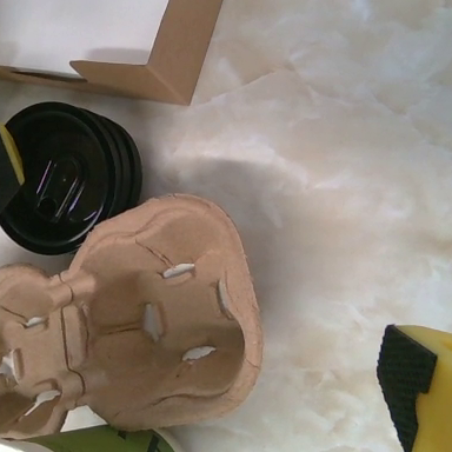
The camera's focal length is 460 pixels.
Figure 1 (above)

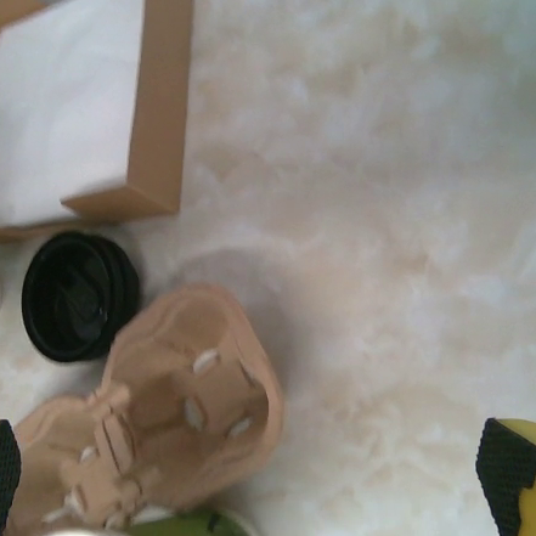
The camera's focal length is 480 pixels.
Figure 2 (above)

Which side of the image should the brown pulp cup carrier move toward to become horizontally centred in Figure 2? right
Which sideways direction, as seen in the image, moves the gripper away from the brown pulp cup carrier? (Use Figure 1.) right
